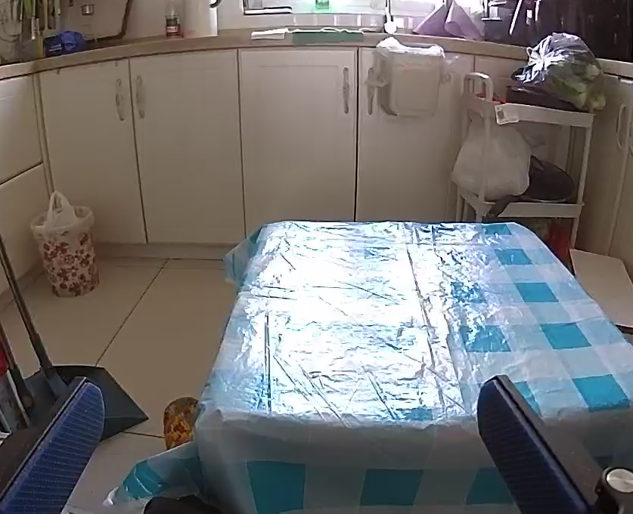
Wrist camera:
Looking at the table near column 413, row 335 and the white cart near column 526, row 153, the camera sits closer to the table.
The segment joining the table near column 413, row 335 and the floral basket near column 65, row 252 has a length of 1.2 m.
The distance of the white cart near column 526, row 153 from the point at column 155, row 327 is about 1.2 m.
